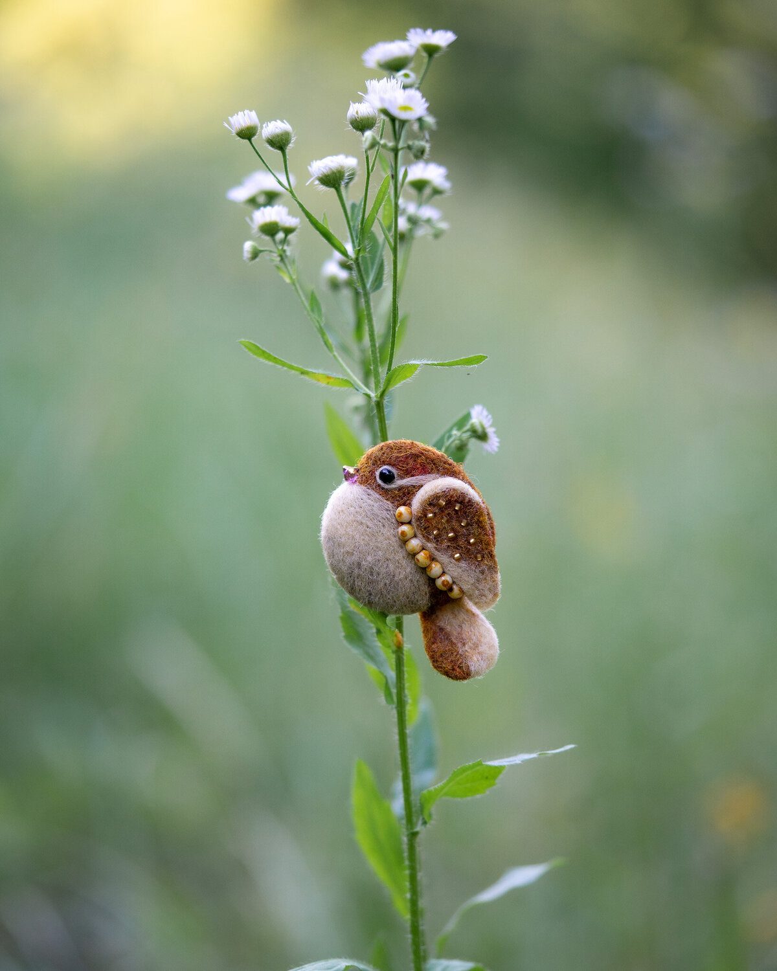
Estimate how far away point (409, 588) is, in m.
1.37
